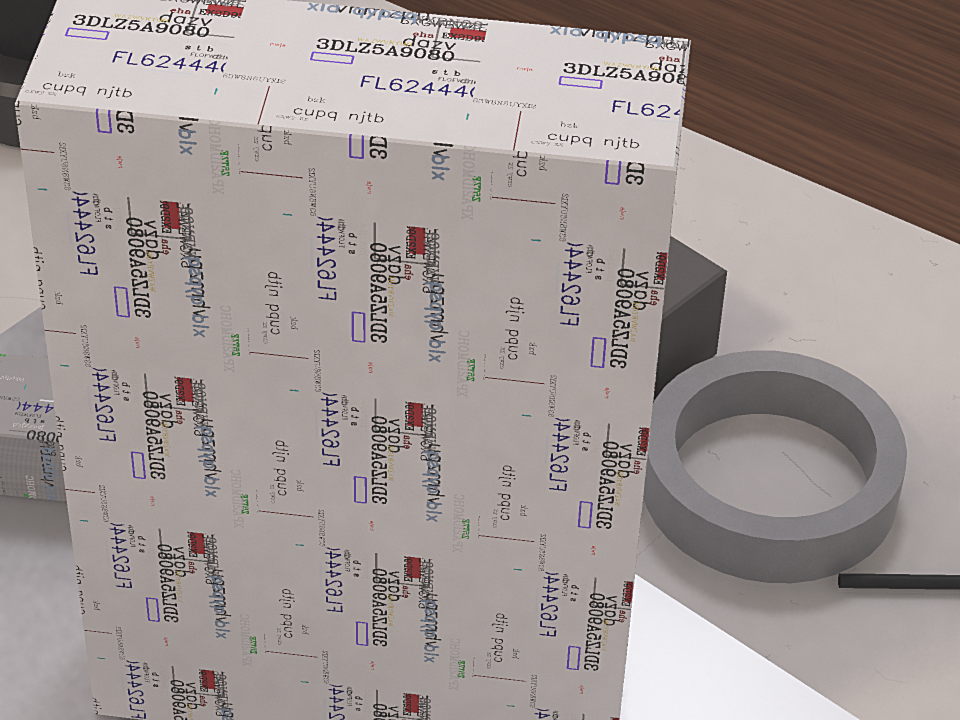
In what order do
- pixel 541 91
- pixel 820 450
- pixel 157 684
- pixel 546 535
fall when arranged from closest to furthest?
pixel 541 91
pixel 546 535
pixel 157 684
pixel 820 450

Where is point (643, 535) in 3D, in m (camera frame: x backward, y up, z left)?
(-0.960, -0.066, -0.061)

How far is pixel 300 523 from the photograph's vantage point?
0.808m

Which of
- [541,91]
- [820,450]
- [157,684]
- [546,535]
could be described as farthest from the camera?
[820,450]

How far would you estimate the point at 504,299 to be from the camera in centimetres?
72.9

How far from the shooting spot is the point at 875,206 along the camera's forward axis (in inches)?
80.30

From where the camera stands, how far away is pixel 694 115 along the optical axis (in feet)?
6.941

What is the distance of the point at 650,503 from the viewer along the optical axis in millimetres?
964

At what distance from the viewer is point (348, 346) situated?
750 mm

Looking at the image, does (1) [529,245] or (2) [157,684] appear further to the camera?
(2) [157,684]

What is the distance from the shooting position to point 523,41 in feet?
2.380

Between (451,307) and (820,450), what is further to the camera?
(820,450)

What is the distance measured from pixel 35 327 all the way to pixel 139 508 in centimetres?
23.6

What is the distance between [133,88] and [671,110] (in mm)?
149

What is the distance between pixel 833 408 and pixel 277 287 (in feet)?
1.056

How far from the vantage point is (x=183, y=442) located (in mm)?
789

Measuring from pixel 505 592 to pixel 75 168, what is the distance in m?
0.205

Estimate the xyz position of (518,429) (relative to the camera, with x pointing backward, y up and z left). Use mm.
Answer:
(-766, -21, -12)

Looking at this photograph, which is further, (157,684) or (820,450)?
(820,450)

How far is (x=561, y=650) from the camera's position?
83.6 centimetres

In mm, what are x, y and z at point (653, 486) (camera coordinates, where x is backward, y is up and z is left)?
(-956, -47, -65)

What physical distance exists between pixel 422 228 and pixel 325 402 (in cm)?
7.9

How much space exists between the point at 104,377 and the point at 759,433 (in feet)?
1.044
